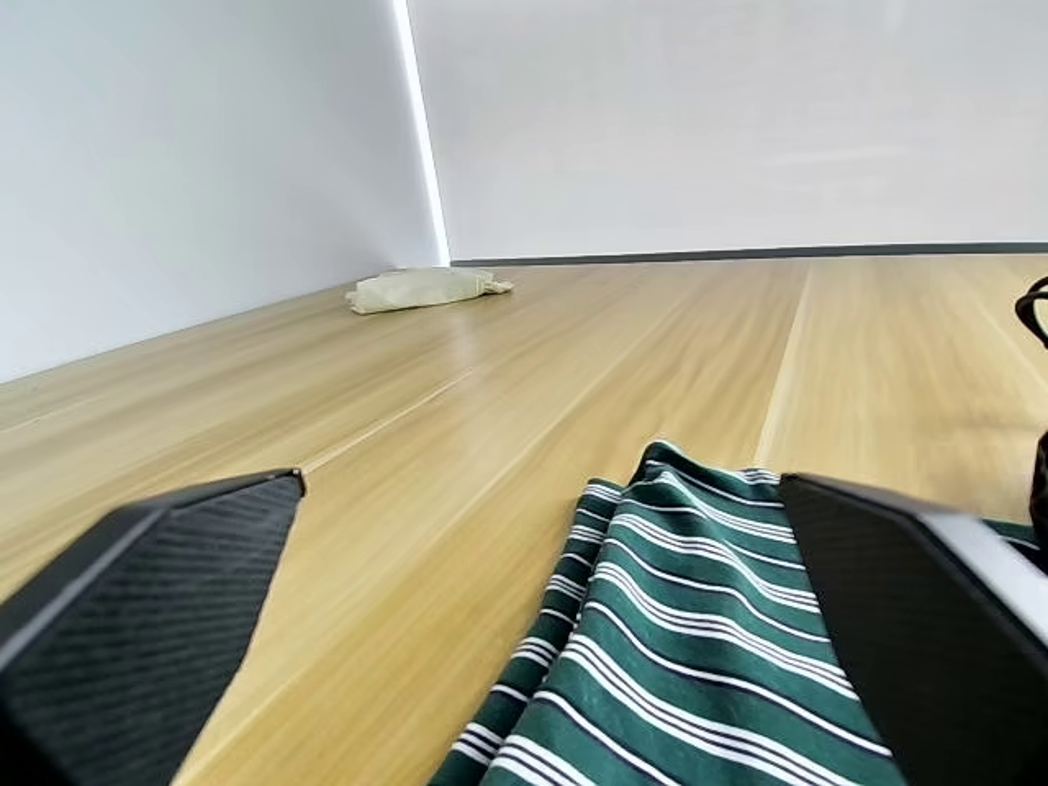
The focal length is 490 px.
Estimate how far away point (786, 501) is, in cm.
8.7
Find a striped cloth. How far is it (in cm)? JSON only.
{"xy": [675, 662], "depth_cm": 17.0}
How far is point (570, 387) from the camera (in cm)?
39.2
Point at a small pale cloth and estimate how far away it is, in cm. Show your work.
Location: (395, 290)
Endpoints: (346, 296), (493, 277)
Span in the image = sqrt((493 - 346)**2 + (296 - 277)**2) = 148 px
True span ~ 19.6 cm
Depth = focal length * true span / span in the image = 490 * 19.6 / 148 = 64.9 cm
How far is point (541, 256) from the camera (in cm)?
90.4
